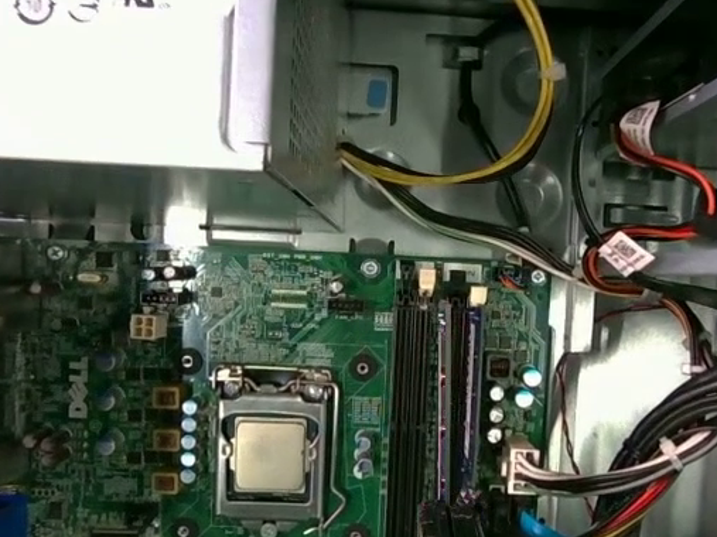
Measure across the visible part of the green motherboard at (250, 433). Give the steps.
True size ≈ 15.3 cm
Edges: (24, 438), (393, 431)
Size in the image = √((393 - 24)² + (438 - 431)²) = 369 px
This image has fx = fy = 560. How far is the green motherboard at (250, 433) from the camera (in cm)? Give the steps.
Distance from the camera = focal length · true size / size in the image = 560 · 15.3 / 369 = 23.2 cm
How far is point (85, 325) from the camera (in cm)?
23.8
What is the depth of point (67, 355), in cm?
23.8
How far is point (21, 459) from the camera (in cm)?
23.4
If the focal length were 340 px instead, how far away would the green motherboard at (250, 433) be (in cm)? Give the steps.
Distance from the camera = focal length · true size / size in the image = 340 · 15.3 / 369 = 14.1 cm
